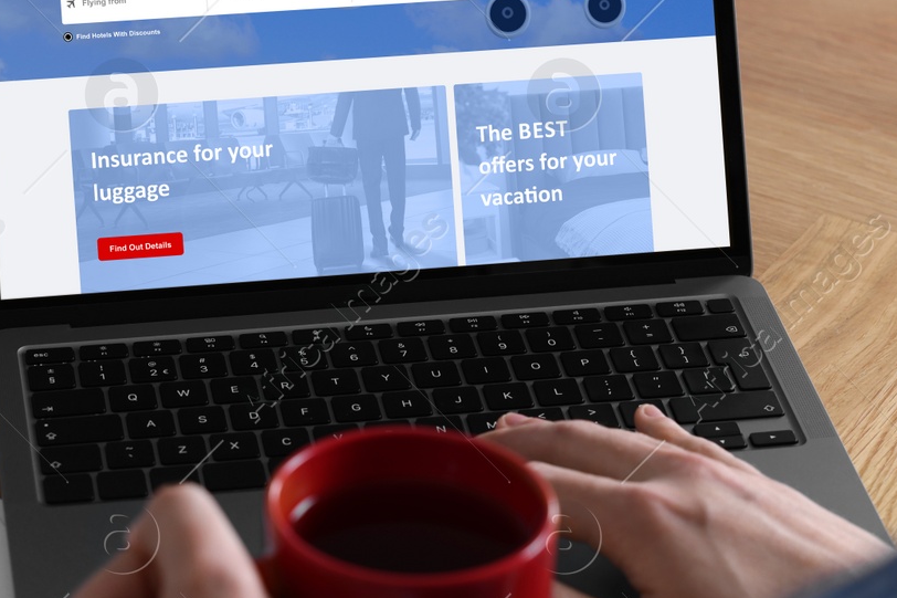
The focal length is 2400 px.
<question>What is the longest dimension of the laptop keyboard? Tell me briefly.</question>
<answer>I'd guess 0.279 m.</answer>
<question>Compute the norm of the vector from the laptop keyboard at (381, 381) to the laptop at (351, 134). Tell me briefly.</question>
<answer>Straight line: 0.103 m.</answer>
